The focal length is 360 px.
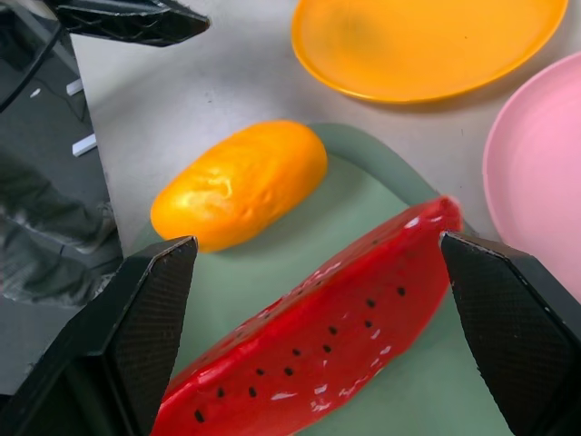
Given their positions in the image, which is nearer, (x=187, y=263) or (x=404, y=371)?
(x=187, y=263)

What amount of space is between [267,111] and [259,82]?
3.2cm

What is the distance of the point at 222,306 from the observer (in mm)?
207

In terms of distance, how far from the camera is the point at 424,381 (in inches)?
6.65

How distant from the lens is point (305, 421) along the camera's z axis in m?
0.149

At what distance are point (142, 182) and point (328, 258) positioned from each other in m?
0.159

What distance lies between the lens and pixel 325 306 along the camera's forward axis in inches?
5.31

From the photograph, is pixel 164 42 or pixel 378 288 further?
pixel 164 42

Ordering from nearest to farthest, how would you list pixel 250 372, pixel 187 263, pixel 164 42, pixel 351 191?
pixel 187 263
pixel 250 372
pixel 164 42
pixel 351 191

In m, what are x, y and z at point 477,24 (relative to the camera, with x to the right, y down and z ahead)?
(0.135, -0.137, 0.249)

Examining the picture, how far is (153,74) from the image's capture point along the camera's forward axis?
0.327 meters

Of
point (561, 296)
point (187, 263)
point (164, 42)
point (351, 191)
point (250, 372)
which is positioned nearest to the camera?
point (561, 296)

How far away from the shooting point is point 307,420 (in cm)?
14.9

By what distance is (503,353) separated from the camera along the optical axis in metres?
0.072

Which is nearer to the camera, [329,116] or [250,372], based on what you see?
[250,372]

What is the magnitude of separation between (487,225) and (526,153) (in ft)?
0.162

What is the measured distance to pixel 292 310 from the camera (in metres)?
0.134

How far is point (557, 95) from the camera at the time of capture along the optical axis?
0.207m

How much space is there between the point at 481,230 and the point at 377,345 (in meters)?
0.093

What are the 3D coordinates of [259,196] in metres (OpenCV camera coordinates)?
(-0.014, -0.011, 0.189)

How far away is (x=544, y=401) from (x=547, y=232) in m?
0.152

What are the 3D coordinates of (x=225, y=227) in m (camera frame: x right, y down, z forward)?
(-0.032, 0.005, 0.190)

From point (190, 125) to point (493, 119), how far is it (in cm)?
21.6
